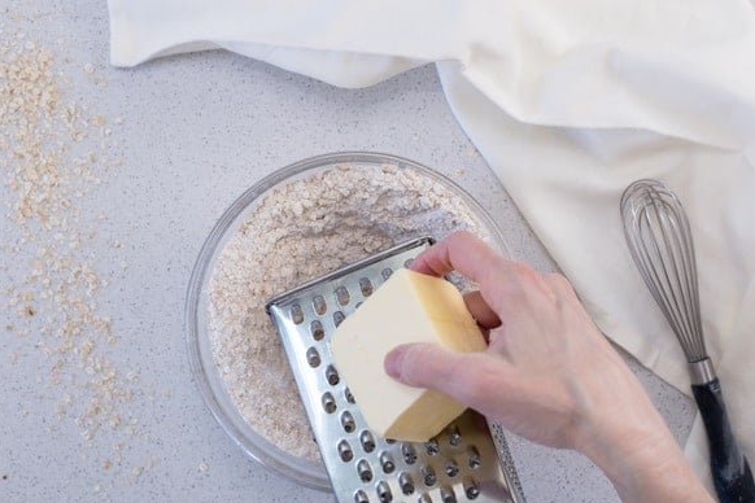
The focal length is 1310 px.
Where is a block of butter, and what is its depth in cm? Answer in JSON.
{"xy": [392, 329], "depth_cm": 77.9}
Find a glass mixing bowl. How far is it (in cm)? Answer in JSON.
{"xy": [201, 305], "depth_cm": 90.0}
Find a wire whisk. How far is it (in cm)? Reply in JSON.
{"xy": [685, 319], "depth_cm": 92.5}
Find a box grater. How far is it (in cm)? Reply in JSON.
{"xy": [398, 479], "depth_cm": 83.3}
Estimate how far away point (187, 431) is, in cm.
92.2
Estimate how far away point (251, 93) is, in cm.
94.5
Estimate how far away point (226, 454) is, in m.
0.922
